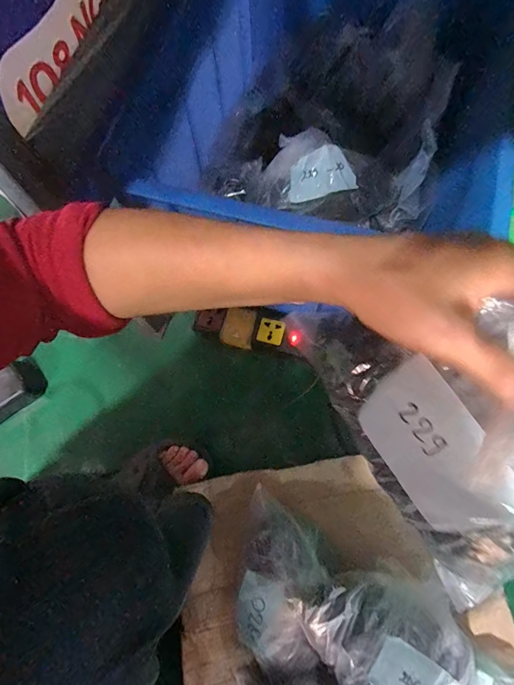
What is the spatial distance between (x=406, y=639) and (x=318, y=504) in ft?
0.579

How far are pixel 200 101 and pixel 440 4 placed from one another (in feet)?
1.315

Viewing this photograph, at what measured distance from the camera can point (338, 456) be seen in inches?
20.86

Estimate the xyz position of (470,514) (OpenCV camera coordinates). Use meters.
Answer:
(0.107, 0.086, 0.177)

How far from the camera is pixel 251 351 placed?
0.594 meters

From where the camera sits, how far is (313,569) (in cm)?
46.3

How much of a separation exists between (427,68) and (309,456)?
648 mm

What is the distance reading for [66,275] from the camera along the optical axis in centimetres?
21.0

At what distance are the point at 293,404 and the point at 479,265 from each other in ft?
1.413

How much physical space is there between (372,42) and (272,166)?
12.00 inches

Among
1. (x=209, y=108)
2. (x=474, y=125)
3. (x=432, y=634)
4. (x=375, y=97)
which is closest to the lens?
(x=432, y=634)

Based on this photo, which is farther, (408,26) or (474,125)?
(408,26)

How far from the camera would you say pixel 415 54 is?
1.914ft

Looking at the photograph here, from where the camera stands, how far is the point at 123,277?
0.681 feet

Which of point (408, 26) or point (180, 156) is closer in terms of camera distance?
point (180, 156)

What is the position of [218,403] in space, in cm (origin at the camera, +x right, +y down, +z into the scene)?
(-6.5, 10.1, 59.2)

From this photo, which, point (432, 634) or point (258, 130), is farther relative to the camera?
point (258, 130)

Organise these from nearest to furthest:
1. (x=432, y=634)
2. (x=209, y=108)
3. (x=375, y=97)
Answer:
(x=432, y=634)
(x=209, y=108)
(x=375, y=97)

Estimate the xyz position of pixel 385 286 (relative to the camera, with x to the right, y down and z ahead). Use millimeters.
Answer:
(57, -25, 158)

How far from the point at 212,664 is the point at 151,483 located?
9.94 inches

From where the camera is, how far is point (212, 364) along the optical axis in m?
0.602

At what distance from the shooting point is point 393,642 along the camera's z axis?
1.336 ft

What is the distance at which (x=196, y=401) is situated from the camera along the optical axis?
596 millimetres
